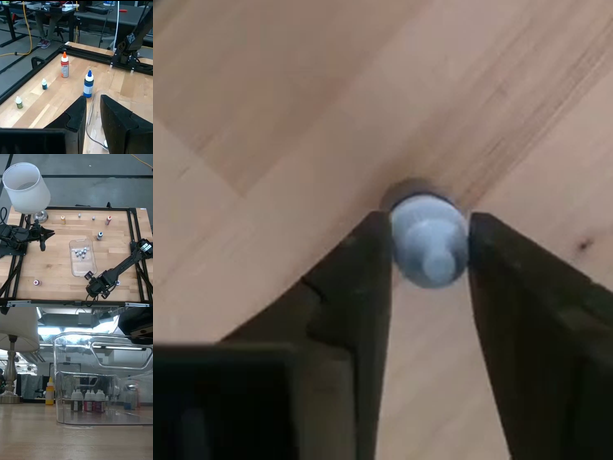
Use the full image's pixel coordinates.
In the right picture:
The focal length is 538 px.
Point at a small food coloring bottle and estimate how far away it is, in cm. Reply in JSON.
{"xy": [427, 237], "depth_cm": 10.7}
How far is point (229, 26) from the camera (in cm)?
13.0
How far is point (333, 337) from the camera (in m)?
0.062
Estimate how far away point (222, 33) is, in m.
0.130
